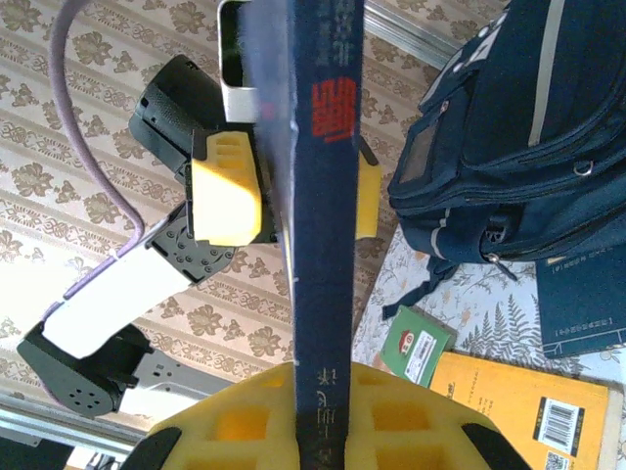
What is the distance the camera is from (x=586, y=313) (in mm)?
305

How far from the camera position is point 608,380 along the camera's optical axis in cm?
28.0

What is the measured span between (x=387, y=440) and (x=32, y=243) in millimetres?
872

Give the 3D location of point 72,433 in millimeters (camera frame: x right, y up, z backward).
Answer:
(-463, -378, -719)

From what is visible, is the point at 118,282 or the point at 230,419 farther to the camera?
the point at 118,282

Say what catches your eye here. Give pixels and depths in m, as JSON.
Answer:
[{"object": "small green book", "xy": [416, 343], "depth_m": 0.515}, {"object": "navy book", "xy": [328, 245], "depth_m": 0.052}, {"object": "navy backpack", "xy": [517, 147], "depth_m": 0.313}, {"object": "orange-yellow book", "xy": [528, 411], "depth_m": 0.315}]

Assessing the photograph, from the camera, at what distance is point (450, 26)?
79.5 centimetres

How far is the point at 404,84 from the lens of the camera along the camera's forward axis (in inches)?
33.98

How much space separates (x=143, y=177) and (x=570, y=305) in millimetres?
734

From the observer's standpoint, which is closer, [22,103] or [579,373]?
[579,373]

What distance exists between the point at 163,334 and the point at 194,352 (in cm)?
7.2

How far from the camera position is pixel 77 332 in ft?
1.217

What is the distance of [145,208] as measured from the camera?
30.04 inches

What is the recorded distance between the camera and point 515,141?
12.50 inches

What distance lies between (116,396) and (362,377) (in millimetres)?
420

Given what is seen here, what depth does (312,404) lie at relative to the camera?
6.0 centimetres

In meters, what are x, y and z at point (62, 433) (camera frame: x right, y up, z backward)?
(-0.483, -0.377, -0.718)

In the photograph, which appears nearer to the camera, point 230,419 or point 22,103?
point 230,419
